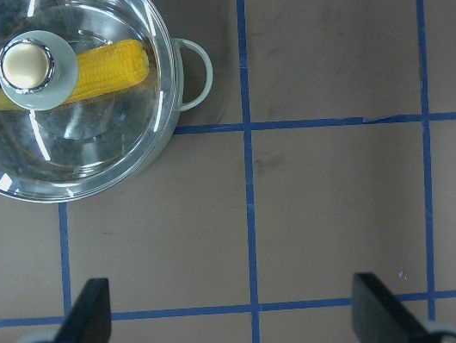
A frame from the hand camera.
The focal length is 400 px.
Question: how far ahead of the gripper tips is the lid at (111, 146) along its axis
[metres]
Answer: 0.297

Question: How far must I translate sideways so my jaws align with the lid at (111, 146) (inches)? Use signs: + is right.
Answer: -4.4

